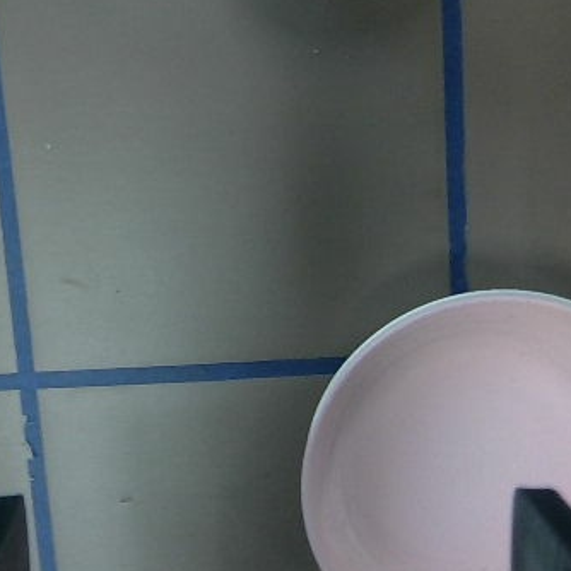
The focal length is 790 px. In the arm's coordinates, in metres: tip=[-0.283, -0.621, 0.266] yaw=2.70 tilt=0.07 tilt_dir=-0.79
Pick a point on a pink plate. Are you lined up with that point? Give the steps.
Pink plate: at (493, 392)
Spot straight below the gripper: (263, 285)
Error right in the image ≈ 0.121 m
Error up in the image ≈ -0.057 m
Image right, in the arm's axes = (cos(yaw), sin(yaw)) = (cos(2.70), sin(2.70)) = (-0.904, 0.427)
Image up, in the arm's axes = (-sin(yaw), cos(yaw)) = (-0.427, -0.904)
Move = error right * image right + error up * image up = 0.121 * (-0.904, 0.427) + (-0.057) * (-0.427, -0.904) = (-0.085, 0.103) m
New position = tip + move = (-0.283, -0.621) + (-0.085, 0.103) = (-0.368, -0.518) m
Length of the move = sqrt((-0.085)^2 + 0.103^2) = 0.134 m
Lined up (within 0.02 m)? 0.134 >= 0.02, so no
